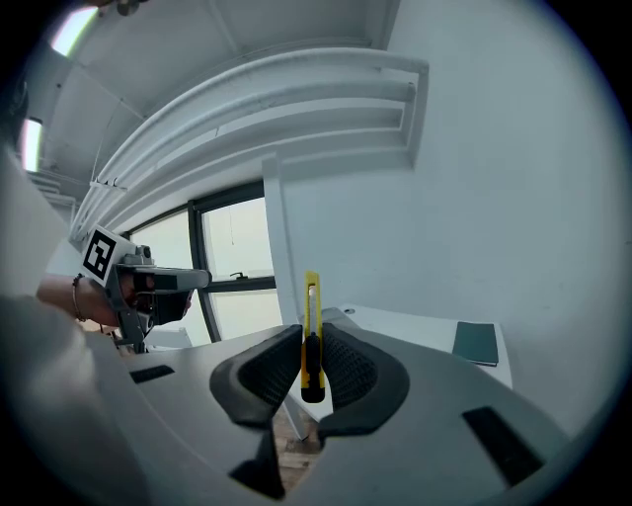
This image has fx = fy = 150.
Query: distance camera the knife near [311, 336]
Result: 10.4 centimeters
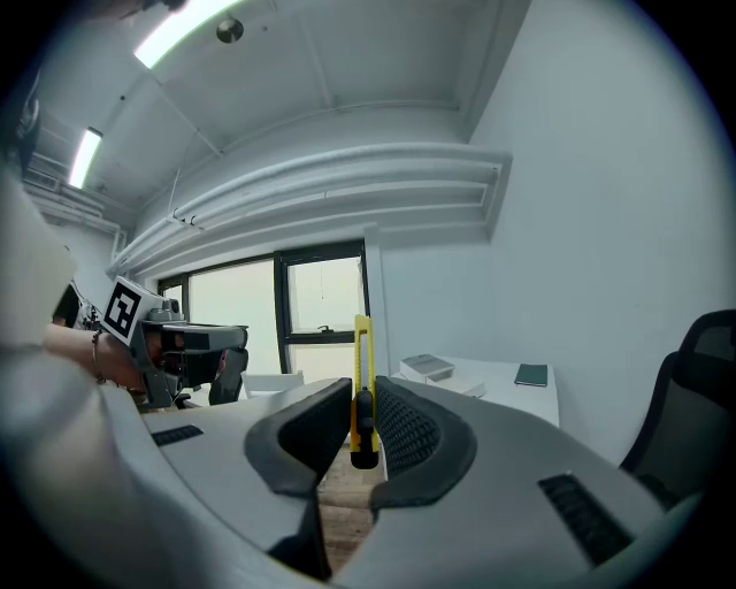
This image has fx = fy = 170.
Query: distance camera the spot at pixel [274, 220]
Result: 139.2 centimeters
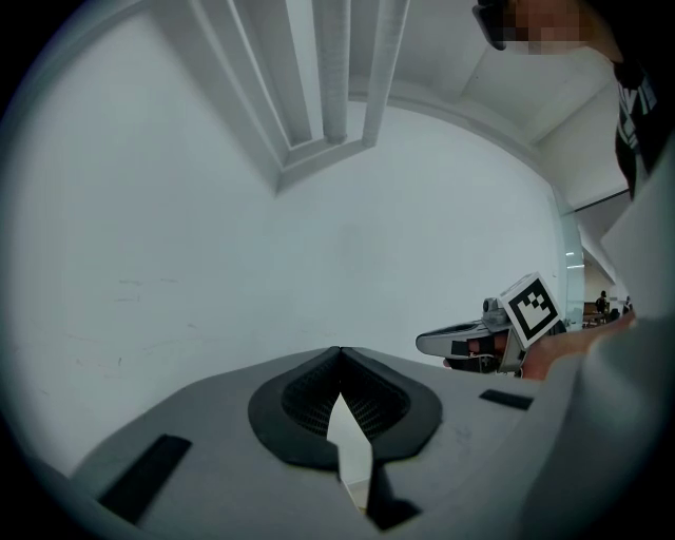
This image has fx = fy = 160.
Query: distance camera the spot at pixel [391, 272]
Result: 75.6 centimeters
